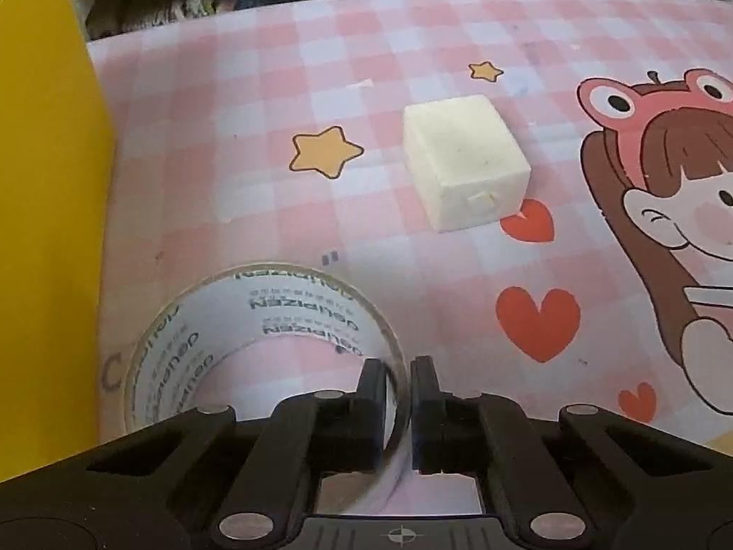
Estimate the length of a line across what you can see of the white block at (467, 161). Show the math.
Actual size ≈ 5.8 cm
Edges: (453, 98), (482, 224)
Size in pixels = sqrt((482 - 453)^2 + (224 - 98)^2) = 129 px
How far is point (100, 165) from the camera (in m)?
0.22
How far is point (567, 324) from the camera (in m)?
0.20
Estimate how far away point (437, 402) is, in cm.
10.3
